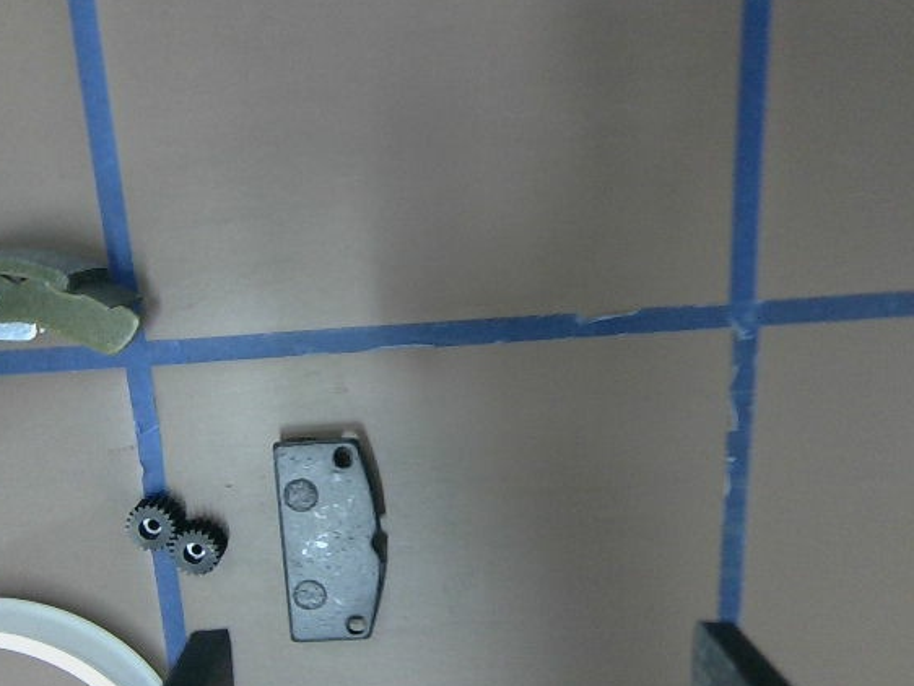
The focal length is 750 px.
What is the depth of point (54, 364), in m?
0.306
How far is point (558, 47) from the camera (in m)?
0.270
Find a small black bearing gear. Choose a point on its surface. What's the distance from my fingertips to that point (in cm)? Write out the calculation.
Where the fingertips would meet: pixel (456, 642), depth ≈ 16.0 cm
Small black bearing gear: pixel (195, 548), depth ≈ 31.8 cm
Ahead = object depth - fingertip depth = 31.8 - 16.0 = 15.8 cm
Right of the fingertips ≈ -9.7 cm
Down from the fingertips ≈ 1.7 cm
Total distance = √(ahead² + right² + down²) = √(15.8² + (-9.7)² + 1.7²) = 18.6 cm
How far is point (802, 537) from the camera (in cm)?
31.1
